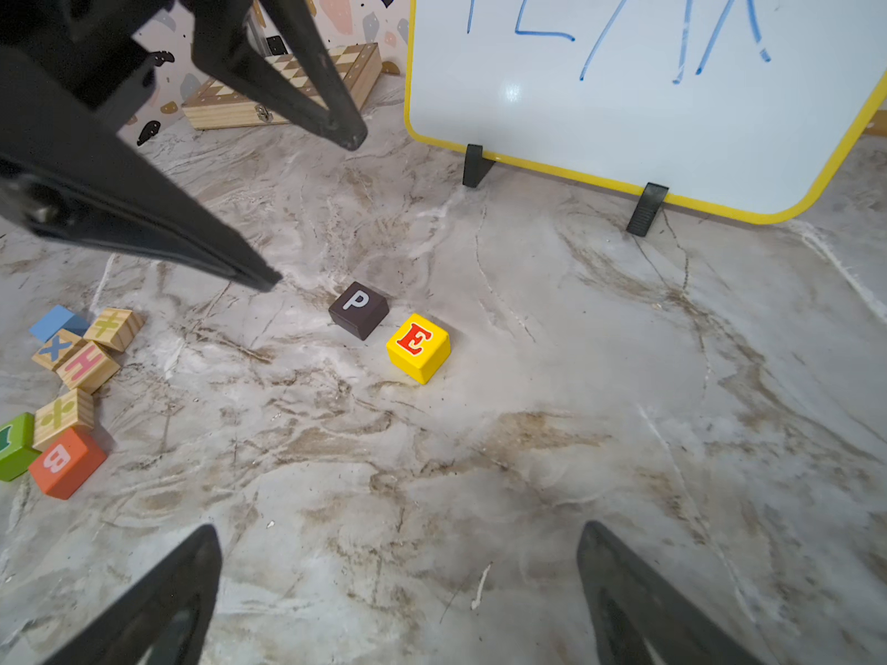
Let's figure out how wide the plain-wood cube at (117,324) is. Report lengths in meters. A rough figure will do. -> 0.03 meters
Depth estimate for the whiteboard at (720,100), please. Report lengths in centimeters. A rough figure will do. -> 22 centimeters
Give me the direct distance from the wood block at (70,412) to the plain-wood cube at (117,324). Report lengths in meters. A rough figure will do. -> 0.07 meters
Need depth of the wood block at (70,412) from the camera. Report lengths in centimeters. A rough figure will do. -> 25 centimeters
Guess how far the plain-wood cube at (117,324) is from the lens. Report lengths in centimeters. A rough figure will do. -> 29 centimeters
